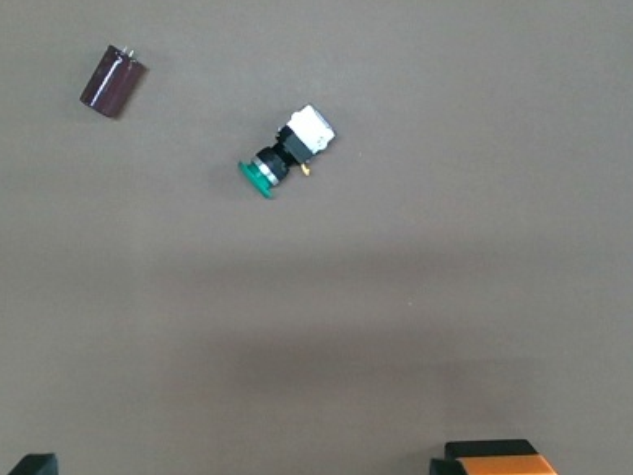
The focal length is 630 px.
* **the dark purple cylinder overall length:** 53 millimeters
